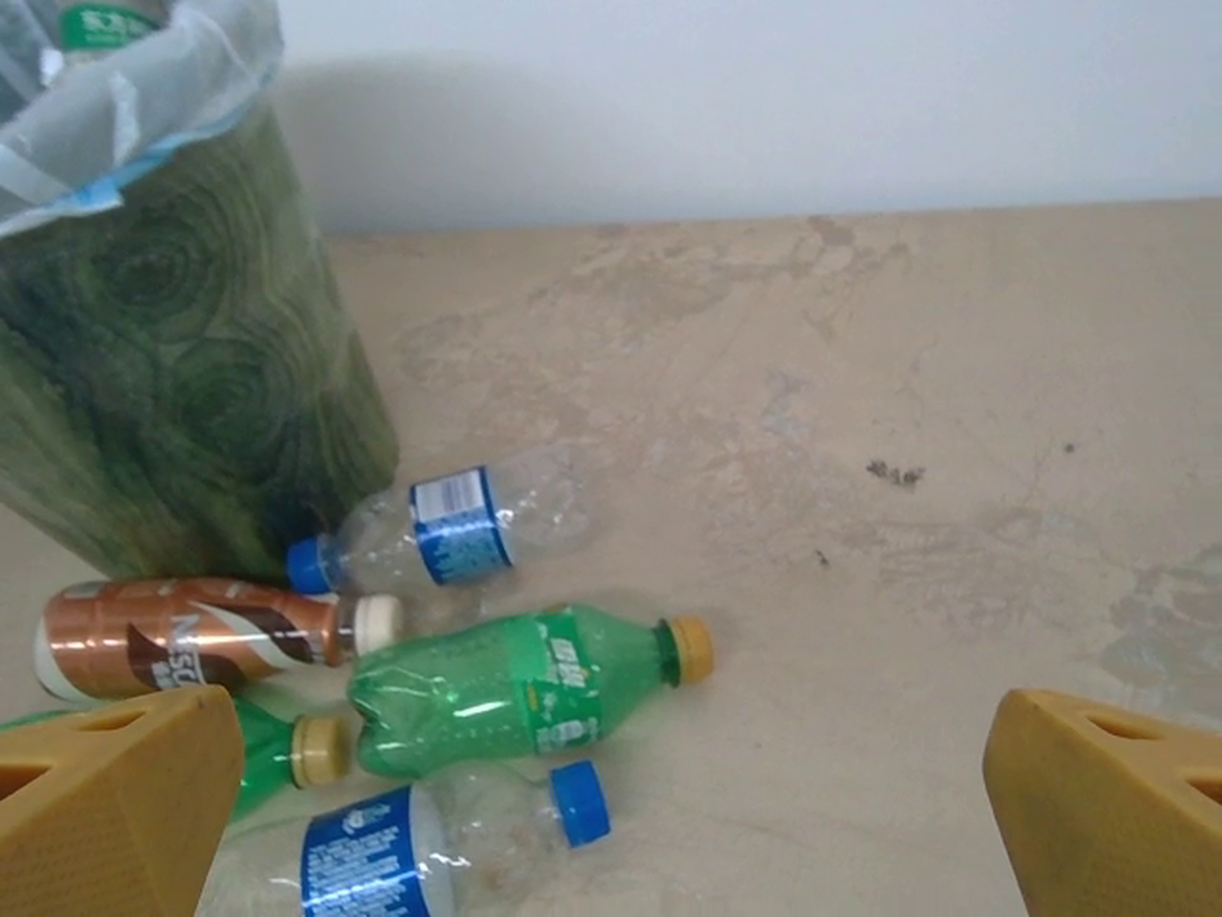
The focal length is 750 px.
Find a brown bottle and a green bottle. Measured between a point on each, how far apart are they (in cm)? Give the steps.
Brown bottle: at (134, 639), depth ≈ 34.9 cm
Green bottle: at (541, 682), depth ≈ 31.5 cm
Difference in the image plane ≈ 19.4 cm
Depth difference = 34.9 - 31.5 = 3.4 cm
Distance = sqrt(difference in the image plane^2 + depth difference^2) = sqrt(19.4^2 + 3.4^2) = 19.7 cm
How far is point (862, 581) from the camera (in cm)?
38.8
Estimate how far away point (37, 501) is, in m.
0.334
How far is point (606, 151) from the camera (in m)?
0.602
